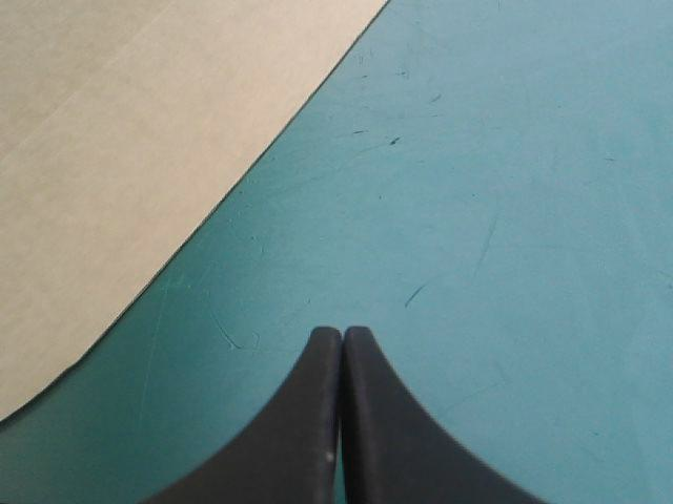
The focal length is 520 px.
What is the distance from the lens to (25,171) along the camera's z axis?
0.231 metres

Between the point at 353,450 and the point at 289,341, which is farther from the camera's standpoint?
the point at 289,341

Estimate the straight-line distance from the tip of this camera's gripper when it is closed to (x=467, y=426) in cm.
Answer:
10.7

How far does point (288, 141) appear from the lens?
257 mm

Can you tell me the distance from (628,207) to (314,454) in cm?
22.2

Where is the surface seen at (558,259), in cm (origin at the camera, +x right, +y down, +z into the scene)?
(9.9, 1.4, 23.1)

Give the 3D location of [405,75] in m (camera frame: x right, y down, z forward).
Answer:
(0.036, -0.080, 0.271)

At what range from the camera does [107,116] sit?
0.805 ft

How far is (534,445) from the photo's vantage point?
20.2 cm

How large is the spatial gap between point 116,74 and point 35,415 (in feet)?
0.516

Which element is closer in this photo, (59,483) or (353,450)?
(353,450)

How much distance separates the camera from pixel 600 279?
0.227m

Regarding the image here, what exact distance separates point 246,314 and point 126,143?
0.098m

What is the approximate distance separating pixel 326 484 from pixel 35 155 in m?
0.227

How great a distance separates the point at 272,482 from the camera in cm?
6.3

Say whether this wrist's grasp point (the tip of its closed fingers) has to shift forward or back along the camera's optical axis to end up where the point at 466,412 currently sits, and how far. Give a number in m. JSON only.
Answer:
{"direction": "forward", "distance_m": 0.085}

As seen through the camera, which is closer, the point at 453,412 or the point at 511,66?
the point at 453,412

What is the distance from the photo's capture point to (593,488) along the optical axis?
0.642ft

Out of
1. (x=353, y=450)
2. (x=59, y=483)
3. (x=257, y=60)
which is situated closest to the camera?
(x=353, y=450)

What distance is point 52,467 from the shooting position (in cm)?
20.2

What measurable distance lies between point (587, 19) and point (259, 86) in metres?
0.181

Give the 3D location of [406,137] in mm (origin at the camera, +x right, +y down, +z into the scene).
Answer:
(35, -45, 257)

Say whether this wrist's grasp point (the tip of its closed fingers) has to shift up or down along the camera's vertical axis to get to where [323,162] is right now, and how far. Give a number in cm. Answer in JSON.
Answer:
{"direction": "up", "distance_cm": 6.4}

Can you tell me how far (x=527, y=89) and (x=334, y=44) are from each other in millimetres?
103

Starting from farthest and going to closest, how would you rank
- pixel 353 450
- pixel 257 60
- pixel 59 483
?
pixel 257 60
pixel 59 483
pixel 353 450

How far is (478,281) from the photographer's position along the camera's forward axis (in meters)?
0.228

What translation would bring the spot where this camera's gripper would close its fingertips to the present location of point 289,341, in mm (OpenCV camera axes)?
(-21, 16, 97)
